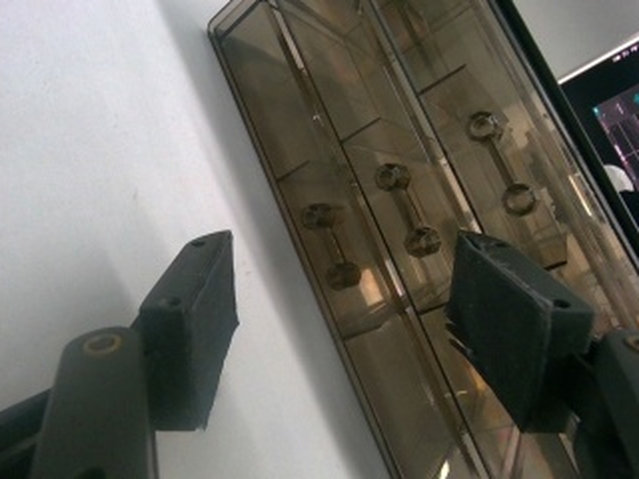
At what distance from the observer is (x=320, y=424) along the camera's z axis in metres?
0.152

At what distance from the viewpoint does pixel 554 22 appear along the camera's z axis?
155.5 cm

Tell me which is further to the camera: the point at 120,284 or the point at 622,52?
the point at 622,52

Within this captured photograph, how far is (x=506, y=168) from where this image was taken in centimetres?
13.7

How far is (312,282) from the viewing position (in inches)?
7.01

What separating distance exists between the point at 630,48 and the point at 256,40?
176.5cm

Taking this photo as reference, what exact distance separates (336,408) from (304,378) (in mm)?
19

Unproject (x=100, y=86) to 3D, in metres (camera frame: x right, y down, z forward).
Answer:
(-0.069, -0.048, 0.133)

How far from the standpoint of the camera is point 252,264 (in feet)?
0.515

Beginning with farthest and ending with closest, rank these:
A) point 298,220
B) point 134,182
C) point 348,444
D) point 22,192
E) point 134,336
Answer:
point 298,220, point 348,444, point 134,182, point 22,192, point 134,336

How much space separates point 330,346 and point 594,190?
105mm

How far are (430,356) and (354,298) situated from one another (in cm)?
3.5

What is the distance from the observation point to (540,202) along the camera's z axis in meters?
0.134

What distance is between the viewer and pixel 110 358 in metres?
0.060

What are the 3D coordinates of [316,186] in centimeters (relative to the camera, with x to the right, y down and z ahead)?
(-0.1, -2.1, 17.5)

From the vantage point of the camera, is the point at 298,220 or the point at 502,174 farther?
the point at 298,220

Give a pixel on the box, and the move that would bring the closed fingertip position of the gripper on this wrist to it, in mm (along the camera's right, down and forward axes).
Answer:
[382,162], offset (18, -34, 47)

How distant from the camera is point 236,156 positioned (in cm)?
17.6
